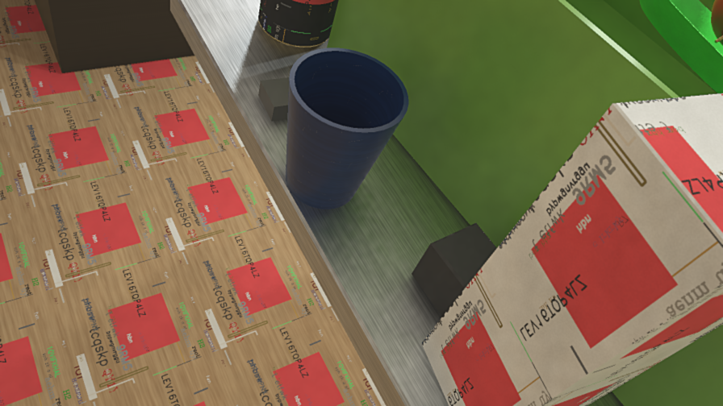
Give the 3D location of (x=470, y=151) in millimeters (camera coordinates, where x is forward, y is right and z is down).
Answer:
(399, 75, -36)

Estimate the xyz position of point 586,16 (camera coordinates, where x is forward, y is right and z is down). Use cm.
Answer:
(66.1, 25.8, -21.5)

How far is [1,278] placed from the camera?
1.09 meters

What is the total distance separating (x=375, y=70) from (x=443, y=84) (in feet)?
0.18

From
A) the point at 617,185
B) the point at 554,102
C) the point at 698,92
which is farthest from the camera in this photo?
the point at 698,92

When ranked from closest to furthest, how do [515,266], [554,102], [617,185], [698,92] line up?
1. [617,185]
2. [515,266]
3. [554,102]
4. [698,92]

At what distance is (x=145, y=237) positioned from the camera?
121.6cm

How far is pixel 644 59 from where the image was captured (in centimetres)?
63.5

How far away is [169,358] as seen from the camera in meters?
1.08

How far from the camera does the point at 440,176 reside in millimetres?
433

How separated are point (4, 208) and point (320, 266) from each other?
105.7cm

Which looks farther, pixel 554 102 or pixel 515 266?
pixel 554 102

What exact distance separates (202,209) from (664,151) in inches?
47.08

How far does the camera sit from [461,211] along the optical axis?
1.403ft

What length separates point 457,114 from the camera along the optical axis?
0.40 m

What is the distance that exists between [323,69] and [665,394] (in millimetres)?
286

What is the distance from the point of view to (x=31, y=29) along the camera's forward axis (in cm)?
149.6

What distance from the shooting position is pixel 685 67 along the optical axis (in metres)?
0.65

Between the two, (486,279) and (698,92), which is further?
(698,92)

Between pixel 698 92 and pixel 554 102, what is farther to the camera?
pixel 698 92

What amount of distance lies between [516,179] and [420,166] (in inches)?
3.69

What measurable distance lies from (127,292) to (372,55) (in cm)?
87.8

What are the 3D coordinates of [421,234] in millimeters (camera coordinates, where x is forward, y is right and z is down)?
(410, 43, 22)
